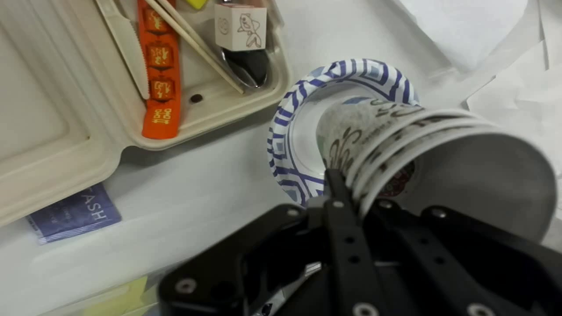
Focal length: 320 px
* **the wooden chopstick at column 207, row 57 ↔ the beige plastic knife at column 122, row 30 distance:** 67 millimetres
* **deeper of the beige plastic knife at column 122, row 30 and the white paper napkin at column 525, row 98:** The white paper napkin
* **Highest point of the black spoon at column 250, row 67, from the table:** 31 millimetres
